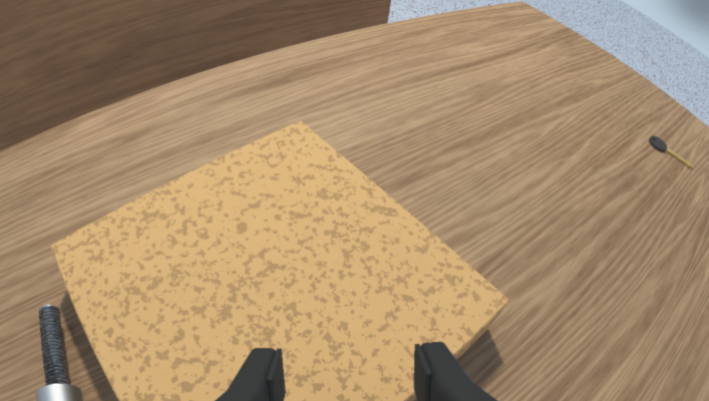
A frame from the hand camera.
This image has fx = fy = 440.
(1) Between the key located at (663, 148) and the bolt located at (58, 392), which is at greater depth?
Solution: key
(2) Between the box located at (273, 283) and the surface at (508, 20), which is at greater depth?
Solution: surface at (508, 20)
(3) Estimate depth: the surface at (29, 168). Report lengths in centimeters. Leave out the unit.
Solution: 25.6
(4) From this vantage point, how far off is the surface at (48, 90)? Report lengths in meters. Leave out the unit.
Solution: 0.505
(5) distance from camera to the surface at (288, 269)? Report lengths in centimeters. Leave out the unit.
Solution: 19.3
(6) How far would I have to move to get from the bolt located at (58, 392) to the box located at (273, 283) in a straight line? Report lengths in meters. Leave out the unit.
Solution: 0.110
